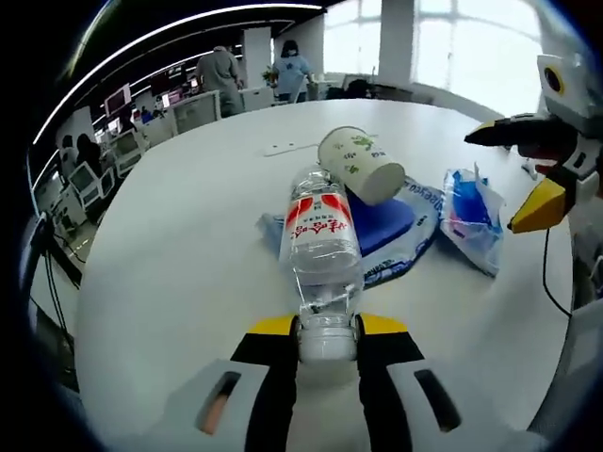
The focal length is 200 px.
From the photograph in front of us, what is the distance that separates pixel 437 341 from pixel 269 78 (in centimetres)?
361.6

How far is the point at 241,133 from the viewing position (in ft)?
1.63

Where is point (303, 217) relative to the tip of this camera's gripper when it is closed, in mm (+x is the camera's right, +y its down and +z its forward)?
(-9, -60, 12)

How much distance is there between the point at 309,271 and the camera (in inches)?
4.38

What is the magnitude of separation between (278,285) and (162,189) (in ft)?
1.12

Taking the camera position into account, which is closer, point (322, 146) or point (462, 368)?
point (462, 368)

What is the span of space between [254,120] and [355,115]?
1.183 feet

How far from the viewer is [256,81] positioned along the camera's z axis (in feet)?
12.62

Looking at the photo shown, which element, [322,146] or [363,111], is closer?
[322,146]

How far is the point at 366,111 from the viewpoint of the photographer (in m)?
0.67

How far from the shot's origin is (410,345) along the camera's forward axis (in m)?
0.07

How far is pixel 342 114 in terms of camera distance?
2.017 feet

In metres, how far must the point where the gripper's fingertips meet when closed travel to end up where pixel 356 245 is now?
0.05

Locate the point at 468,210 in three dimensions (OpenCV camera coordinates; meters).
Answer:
(0.168, -0.025, 0.181)

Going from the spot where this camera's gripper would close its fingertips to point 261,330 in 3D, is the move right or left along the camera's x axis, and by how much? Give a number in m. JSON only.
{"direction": "left", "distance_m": 0.027}

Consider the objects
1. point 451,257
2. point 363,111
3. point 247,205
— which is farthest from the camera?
point 363,111

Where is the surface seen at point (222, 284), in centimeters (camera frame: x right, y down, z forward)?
(-9.3, 5.0, 17.0)

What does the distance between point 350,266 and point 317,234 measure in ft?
0.09

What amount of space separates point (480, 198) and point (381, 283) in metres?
0.15

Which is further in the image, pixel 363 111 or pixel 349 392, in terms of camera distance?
pixel 363 111

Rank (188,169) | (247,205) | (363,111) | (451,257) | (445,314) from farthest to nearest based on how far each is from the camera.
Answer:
(363,111) → (188,169) → (247,205) → (451,257) → (445,314)

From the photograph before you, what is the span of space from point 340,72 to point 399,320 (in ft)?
14.17

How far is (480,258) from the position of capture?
16.0cm

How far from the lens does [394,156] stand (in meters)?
0.36

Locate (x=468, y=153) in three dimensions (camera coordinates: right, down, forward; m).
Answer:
(0.431, -0.232, 0.430)

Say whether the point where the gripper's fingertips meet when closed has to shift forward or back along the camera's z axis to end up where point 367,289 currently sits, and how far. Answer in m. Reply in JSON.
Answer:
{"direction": "forward", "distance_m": 0.042}

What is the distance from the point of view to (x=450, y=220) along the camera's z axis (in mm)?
170
